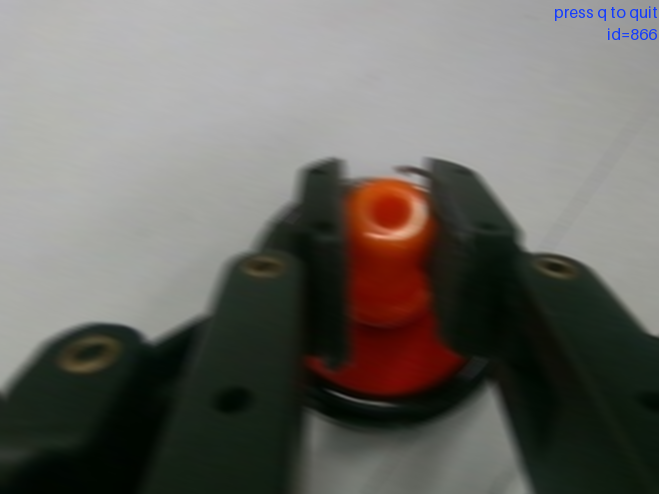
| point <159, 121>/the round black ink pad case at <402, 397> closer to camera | the round black ink pad case at <402, 397> |
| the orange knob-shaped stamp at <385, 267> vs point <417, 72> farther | point <417, 72> |
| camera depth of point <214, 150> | 153 millimetres |
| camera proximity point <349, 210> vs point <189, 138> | point <349, 210> |
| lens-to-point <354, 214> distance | 102 millimetres |
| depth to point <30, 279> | 130 millimetres |
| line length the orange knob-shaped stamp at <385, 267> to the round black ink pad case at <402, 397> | 30 millimetres |
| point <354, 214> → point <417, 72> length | 96 millimetres |
